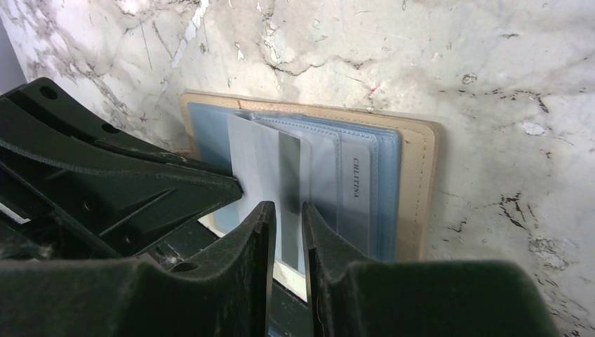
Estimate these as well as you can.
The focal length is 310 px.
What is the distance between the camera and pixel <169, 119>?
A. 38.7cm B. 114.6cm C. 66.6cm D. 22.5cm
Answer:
D
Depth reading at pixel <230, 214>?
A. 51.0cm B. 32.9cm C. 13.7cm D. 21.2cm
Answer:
D
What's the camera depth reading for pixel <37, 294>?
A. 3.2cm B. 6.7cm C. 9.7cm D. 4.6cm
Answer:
A
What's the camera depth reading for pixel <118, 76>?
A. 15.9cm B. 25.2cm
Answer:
B
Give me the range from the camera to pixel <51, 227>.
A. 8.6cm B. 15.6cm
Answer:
B
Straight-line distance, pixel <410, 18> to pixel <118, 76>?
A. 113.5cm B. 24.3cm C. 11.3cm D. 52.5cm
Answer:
B
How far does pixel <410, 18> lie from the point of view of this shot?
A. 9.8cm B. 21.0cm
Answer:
A
